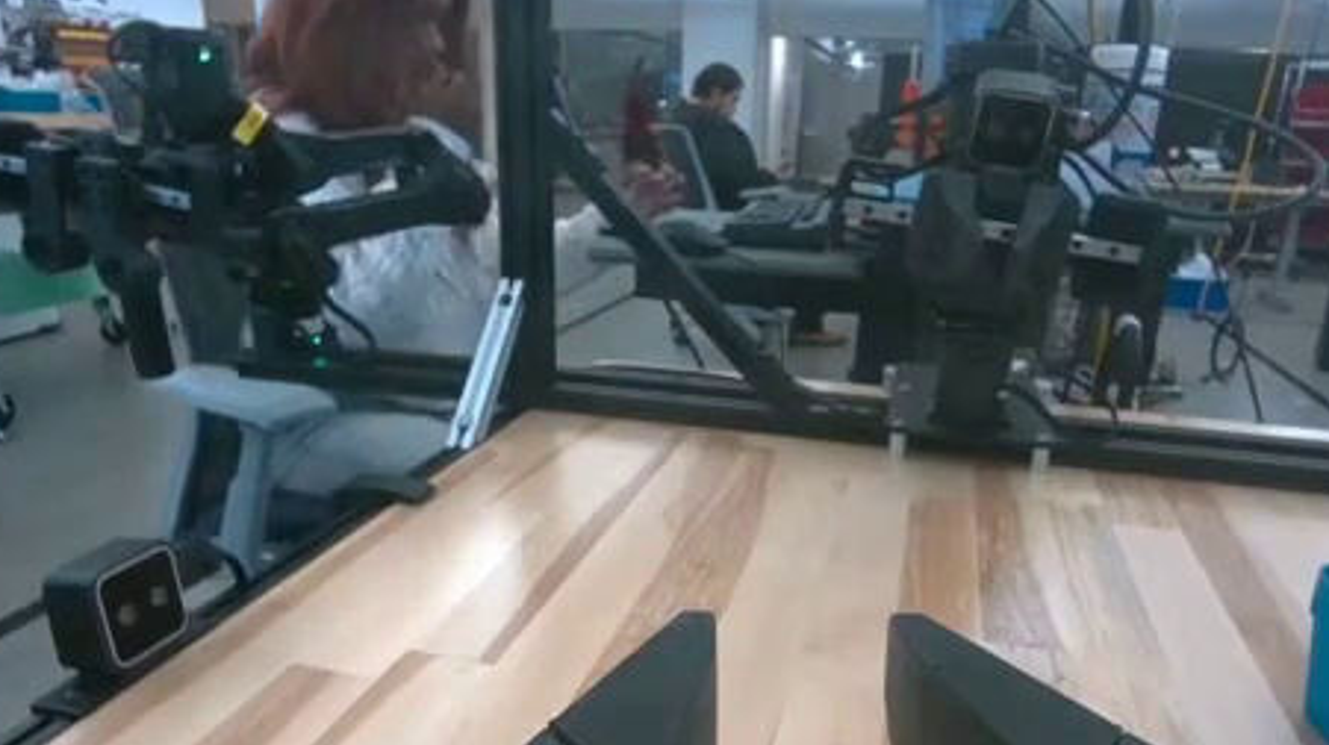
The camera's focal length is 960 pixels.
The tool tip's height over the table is 18.8 centimetres.
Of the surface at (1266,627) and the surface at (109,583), the surface at (1266,627) is lower.
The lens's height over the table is 24.6 centimetres.
